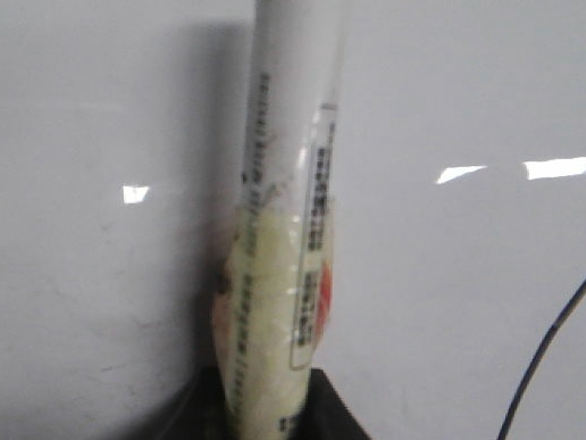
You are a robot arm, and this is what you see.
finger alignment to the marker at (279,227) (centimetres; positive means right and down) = 0, -5
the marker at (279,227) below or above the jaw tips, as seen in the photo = above
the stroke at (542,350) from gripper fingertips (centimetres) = 7
